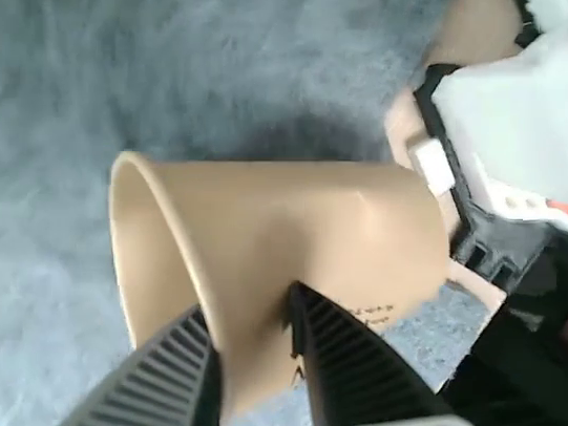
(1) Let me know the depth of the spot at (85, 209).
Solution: Depth: 0.164 meters.
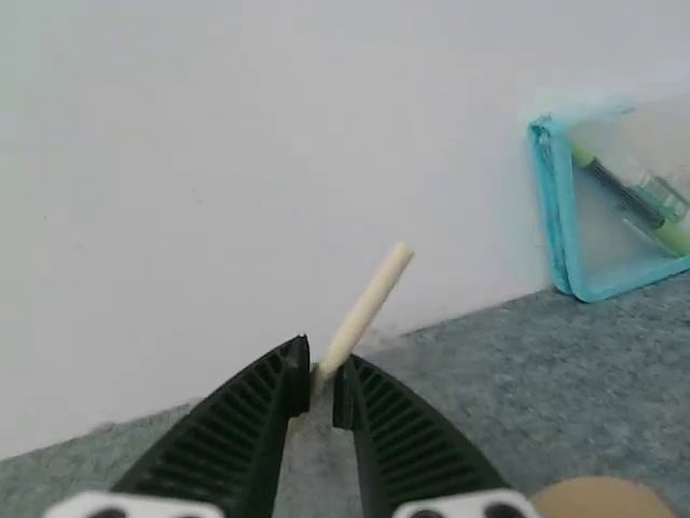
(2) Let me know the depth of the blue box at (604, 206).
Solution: Depth: 0.327 meters.
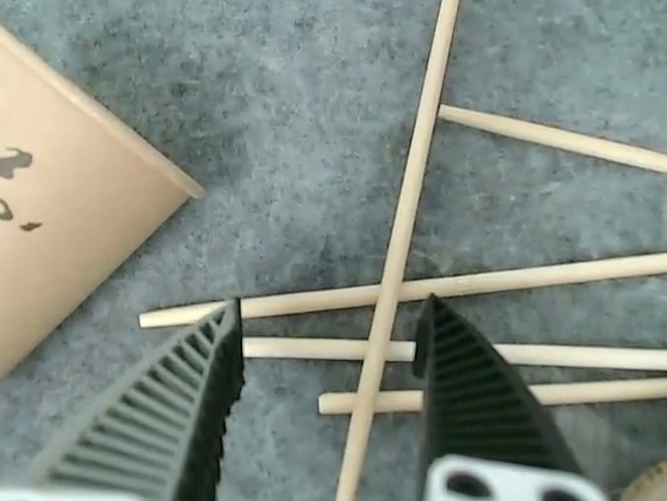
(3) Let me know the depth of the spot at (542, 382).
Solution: Depth: 0.171 meters.
